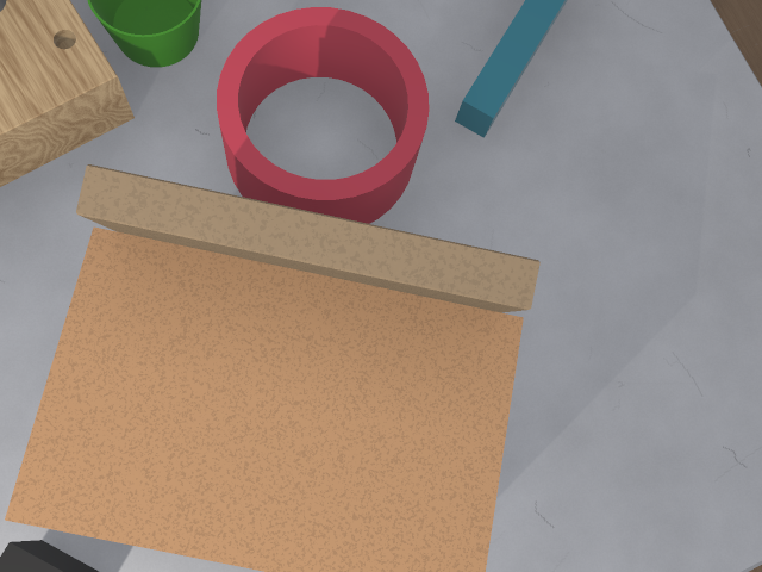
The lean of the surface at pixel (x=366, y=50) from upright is 0°.
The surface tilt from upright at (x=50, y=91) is 90°.
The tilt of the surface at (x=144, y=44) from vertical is 9°.
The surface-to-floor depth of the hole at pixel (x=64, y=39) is 8 mm.
